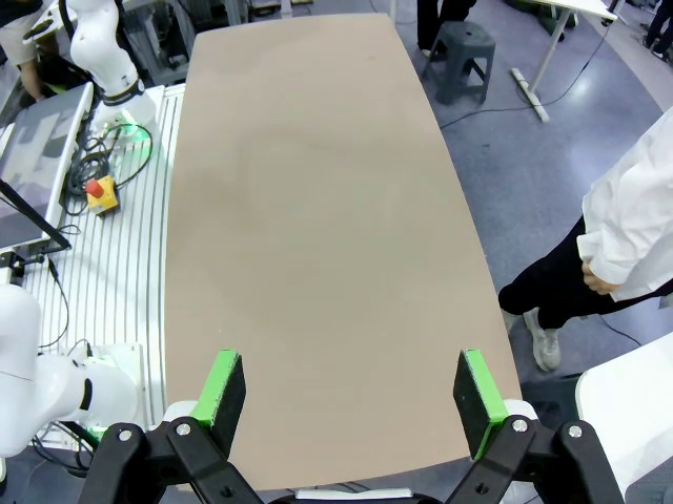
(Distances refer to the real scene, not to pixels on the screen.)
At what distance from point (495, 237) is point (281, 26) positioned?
131.5 cm

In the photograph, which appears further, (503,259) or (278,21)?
(503,259)

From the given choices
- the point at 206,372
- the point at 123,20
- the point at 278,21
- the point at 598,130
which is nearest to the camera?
the point at 206,372

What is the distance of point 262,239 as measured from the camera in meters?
0.696

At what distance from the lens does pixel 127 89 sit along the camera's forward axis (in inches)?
33.84

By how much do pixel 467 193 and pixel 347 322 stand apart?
1.407 meters

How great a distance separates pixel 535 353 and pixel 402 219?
1169 mm

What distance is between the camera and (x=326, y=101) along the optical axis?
0.843m

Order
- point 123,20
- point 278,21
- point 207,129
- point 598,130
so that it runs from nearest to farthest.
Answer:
point 207,129
point 278,21
point 123,20
point 598,130

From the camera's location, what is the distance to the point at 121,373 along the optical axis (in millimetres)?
687

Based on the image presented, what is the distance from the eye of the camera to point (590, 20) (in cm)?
272.9

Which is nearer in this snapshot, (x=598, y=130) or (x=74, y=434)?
(x=74, y=434)

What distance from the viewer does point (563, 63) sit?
233.3 cm

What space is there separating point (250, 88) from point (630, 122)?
278.4cm

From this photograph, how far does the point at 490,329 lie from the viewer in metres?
0.634

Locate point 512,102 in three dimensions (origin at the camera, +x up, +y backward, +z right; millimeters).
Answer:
(1014, -2106, 1102)

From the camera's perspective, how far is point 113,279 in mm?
807

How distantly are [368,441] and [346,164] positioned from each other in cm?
52.9

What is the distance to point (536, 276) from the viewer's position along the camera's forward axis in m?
1.127

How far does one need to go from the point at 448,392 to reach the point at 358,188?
418mm

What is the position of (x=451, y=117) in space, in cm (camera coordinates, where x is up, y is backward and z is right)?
(83.5, -202.8, 64.8)

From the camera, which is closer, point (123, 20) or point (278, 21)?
point (278, 21)

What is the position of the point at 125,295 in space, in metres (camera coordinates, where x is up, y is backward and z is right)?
(-0.079, -0.791, -0.497)
